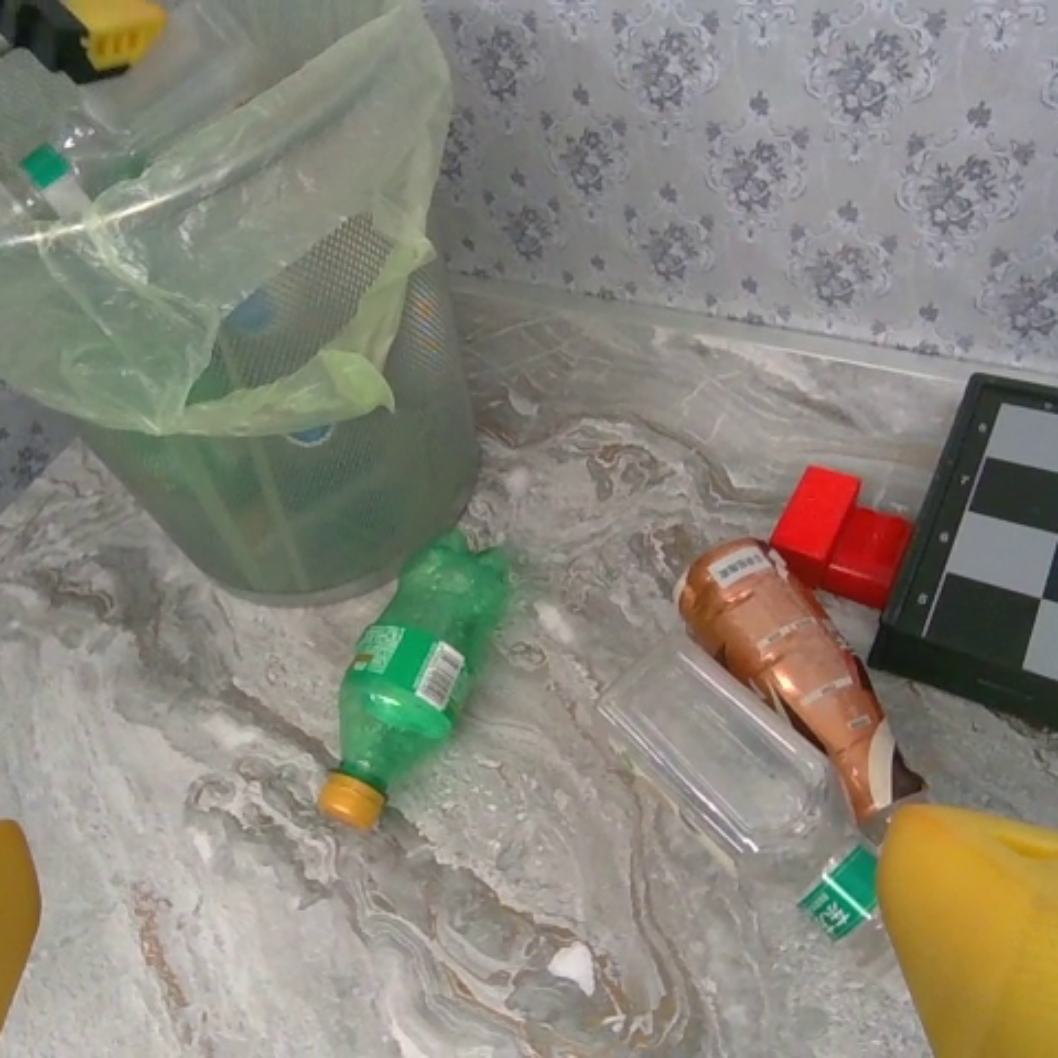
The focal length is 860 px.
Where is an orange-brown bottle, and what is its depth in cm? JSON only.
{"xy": [799, 662], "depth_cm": 38.2}
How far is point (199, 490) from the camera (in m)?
0.44
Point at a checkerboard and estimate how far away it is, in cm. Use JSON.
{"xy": [1041, 574], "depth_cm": 39.8}
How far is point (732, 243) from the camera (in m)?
0.59
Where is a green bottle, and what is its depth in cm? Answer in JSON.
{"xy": [426, 666], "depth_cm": 42.3}
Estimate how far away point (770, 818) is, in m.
0.34
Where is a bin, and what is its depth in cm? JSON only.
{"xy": [292, 486], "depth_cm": 44.0}
